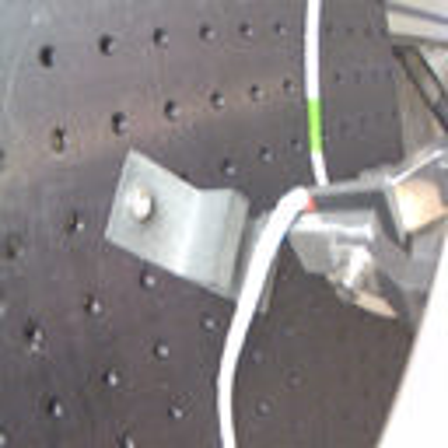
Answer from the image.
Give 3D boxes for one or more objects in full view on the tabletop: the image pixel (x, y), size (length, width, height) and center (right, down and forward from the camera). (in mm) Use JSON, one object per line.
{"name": "gray metal bracket", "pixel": [208, 239], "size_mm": [62, 30, 28], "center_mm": [-11, 2, 145]}

